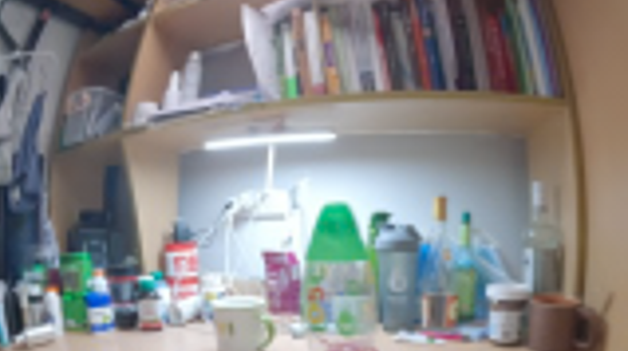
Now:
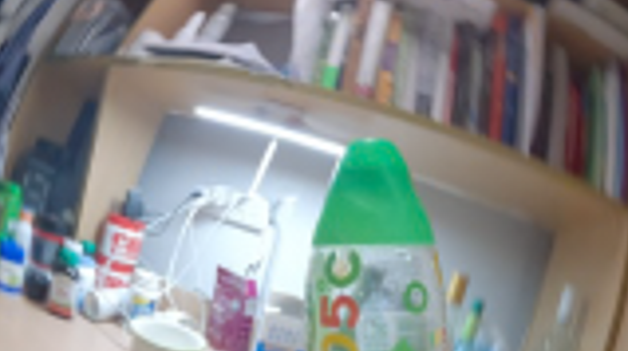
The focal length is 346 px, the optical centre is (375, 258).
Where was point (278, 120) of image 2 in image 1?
[267, 131]
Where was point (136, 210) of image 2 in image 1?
[185, 235]
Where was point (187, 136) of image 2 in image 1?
[204, 164]
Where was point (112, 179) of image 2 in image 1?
[158, 218]
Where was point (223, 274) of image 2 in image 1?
[267, 256]
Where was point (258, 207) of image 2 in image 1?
[277, 198]
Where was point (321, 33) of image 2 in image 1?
[273, 53]
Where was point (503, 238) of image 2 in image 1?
[486, 156]
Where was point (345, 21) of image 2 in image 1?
[287, 38]
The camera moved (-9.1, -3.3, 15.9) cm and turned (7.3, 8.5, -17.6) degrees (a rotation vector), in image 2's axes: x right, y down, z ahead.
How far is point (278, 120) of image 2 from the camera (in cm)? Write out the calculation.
Match in image 1: (267, 131)
Lens distortion: too large to triangulate
Depth by eye ≈ 50.4 cm
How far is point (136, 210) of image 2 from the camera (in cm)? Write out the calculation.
Match in image 1: (185, 235)
Lens distortion: too large to triangulate
Depth by eye ≈ 59.2 cm
